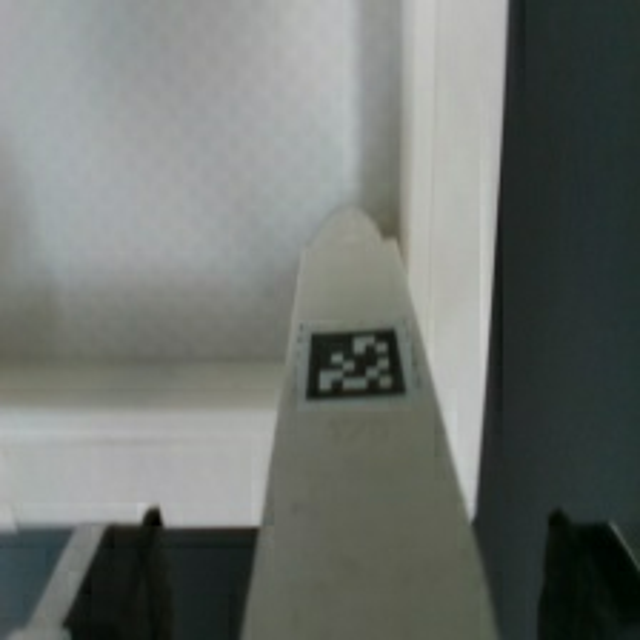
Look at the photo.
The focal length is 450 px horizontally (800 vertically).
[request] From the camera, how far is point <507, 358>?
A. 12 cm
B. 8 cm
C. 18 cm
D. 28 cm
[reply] C
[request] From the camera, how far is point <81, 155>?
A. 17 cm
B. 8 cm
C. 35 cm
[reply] A
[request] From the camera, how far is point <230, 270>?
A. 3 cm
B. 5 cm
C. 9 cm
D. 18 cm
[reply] D
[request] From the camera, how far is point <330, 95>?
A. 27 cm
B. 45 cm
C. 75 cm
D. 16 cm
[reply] D
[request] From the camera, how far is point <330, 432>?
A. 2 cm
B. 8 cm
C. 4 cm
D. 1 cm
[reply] B
